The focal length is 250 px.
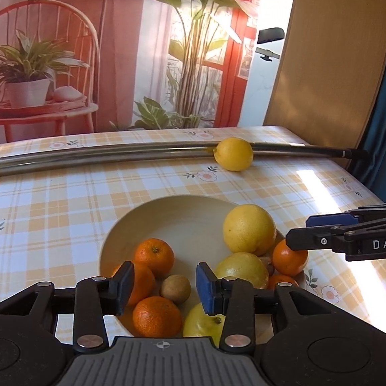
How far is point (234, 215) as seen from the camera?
0.246m

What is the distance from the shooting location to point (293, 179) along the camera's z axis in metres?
0.440

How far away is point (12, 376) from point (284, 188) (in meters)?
0.420

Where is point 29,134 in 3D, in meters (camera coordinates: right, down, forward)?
(-0.506, -0.193, 0.650)

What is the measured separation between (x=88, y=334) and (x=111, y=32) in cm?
74.0

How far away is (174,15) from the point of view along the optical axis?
60.1 cm

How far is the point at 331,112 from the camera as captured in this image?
649mm

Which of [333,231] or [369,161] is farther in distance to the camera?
[369,161]

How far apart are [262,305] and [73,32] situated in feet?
2.442

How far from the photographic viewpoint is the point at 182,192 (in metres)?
0.343

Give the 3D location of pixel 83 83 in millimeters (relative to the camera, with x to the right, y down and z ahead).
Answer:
(-311, -331, 639)

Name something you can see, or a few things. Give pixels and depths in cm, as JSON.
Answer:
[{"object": "small brownish fruit", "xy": [175, 288], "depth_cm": 18.8}, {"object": "tangerines", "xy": [153, 255], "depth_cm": 20.6}, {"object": "bowl", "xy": [168, 210], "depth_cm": 27.8}]

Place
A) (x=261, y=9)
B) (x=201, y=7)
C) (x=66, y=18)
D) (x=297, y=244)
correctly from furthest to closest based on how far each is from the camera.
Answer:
1. (x=261, y=9)
2. (x=201, y=7)
3. (x=66, y=18)
4. (x=297, y=244)

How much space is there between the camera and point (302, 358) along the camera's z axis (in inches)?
1.94

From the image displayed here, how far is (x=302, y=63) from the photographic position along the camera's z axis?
24.41 inches

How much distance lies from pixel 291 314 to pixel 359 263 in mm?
306

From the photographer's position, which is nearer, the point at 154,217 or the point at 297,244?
the point at 297,244

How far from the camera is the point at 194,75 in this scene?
741mm
